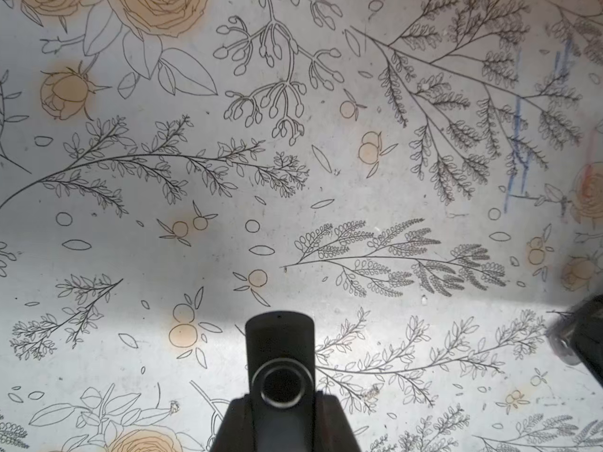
The vector from the point at (506, 316) to the black swivel usb flash drive at (278, 352) has a length of 13.8 centimetres.
Measured from the camera, the point at (463, 74) sits behind the black swivel usb flash drive at (278, 352) by 6.2 centimetres.
A string stretched from the point at (81, 228) to the point at (579, 354) would measure 22.2 centimetres.
Looking through the camera, the point at (579, 354) is about 15.0 centimetres away.
The distance separating the point at (463, 74) and the point at (556, 115) is roughly 5.0 centimetres.
The point at (81, 228) has a depth from the camera of 12.7 centimetres.
From the lens, the point at (556, 115) is about 16.0 centimetres away.
Between the point at (562, 54) and the point at (547, 269), the distance is 9.6 centimetres.
